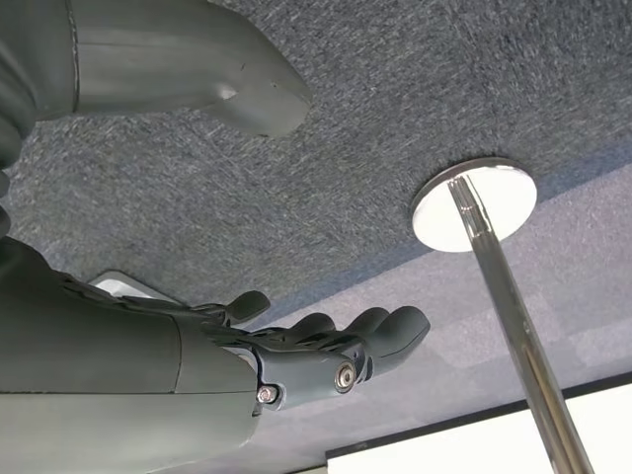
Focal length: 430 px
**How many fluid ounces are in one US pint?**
One US pint is 16 US fluid ounces.

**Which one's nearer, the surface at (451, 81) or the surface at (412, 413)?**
The surface at (451, 81)

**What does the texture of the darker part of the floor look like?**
Flecked, with fine lighter streaks

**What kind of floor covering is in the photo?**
Grey carpet

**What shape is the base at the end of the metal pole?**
The base is a flat, round disc.

